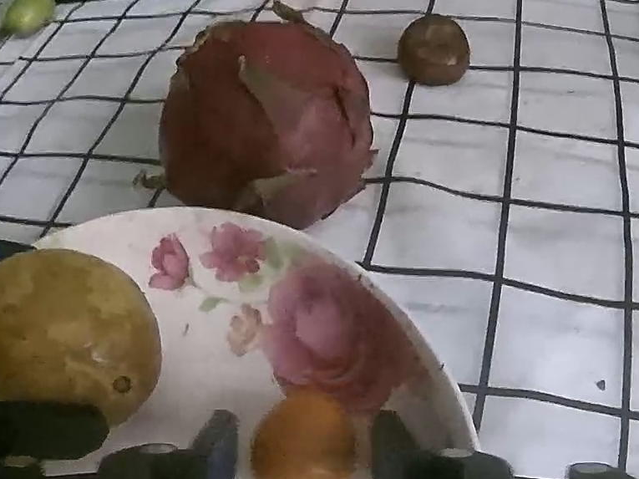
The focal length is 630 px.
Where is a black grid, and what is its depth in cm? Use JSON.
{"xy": [606, 278], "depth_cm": 19.7}
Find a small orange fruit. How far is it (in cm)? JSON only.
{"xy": [303, 447], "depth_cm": 14.1}
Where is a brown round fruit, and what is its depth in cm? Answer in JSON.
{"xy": [433, 50], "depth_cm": 25.5}
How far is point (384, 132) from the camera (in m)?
0.25
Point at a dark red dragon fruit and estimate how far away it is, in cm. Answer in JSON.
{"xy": [264, 124], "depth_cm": 18.2}
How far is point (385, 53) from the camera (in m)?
0.28
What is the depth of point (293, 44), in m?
0.19
